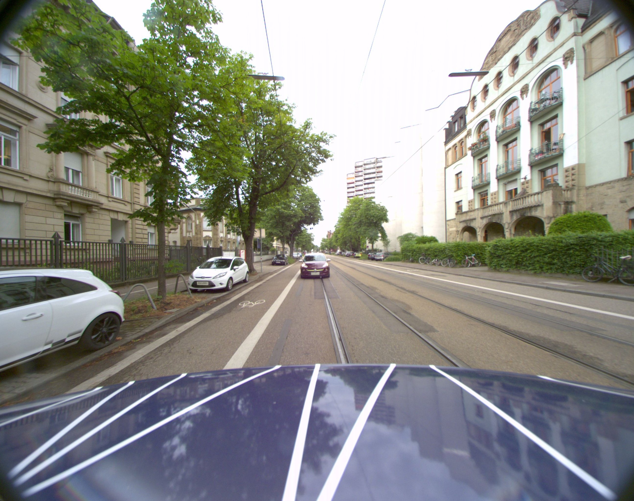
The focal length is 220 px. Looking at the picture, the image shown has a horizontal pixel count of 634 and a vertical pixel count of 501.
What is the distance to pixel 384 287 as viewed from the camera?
31.9 feet

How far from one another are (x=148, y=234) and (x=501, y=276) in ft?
86.8

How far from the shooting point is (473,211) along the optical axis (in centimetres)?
2147

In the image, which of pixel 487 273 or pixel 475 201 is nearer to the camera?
pixel 487 273

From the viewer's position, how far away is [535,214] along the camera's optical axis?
15454 mm

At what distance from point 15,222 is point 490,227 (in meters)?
33.2

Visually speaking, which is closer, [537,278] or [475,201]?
[537,278]

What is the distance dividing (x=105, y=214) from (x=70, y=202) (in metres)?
2.51

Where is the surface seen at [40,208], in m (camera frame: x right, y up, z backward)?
(-14.77, 2.38, -11.86)

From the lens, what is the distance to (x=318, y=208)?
3987 centimetres

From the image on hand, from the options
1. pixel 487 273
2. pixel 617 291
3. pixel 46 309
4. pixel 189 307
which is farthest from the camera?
pixel 487 273

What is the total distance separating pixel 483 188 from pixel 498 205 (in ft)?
15.6

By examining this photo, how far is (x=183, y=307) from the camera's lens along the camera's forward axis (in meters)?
6.70

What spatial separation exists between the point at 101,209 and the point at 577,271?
26912mm

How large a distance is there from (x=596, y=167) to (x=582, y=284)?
33.2 feet

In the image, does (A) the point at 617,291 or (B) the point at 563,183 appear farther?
(B) the point at 563,183

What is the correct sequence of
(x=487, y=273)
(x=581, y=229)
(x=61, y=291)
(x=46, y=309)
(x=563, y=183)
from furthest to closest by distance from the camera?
(x=563, y=183)
(x=487, y=273)
(x=581, y=229)
(x=61, y=291)
(x=46, y=309)

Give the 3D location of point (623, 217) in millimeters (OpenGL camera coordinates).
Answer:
(17225, 2013, -12551)

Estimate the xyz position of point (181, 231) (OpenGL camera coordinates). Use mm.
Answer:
(-21090, 3381, -34294)

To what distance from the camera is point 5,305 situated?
3709 millimetres

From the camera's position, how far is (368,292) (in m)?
8.76

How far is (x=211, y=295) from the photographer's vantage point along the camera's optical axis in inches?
361

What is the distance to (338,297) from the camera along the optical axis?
787 cm
